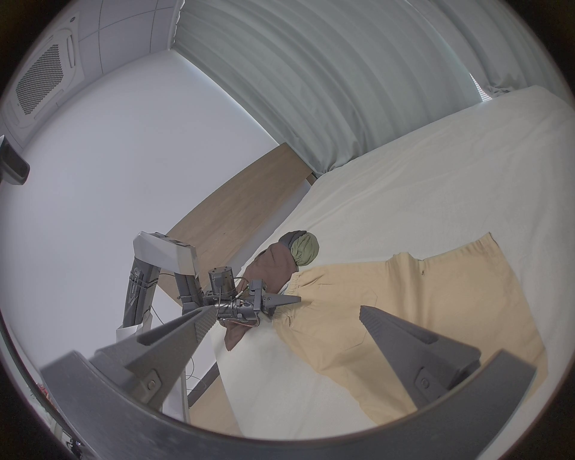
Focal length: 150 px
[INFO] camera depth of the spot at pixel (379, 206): 44 cm
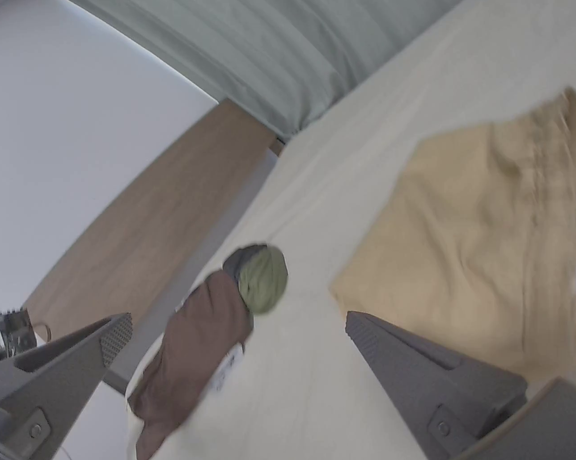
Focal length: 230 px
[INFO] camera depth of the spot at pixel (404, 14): 63 cm
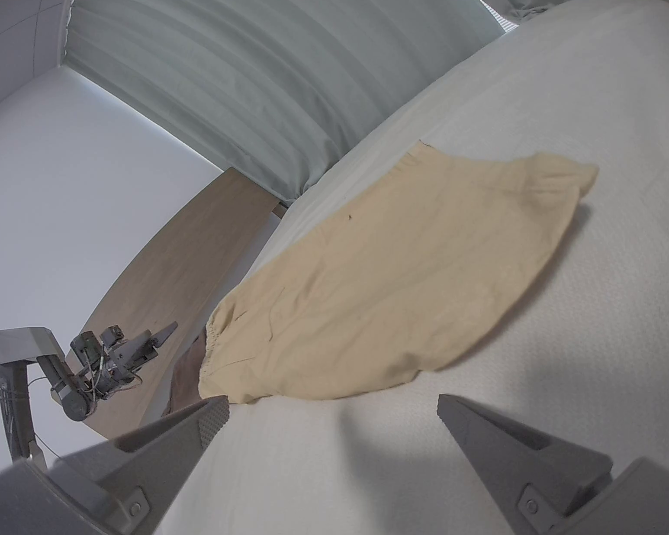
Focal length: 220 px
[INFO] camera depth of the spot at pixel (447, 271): 10 cm
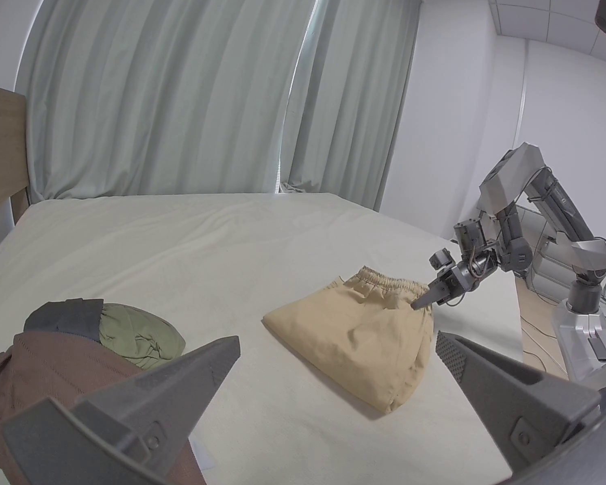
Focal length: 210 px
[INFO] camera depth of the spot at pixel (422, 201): 194 cm
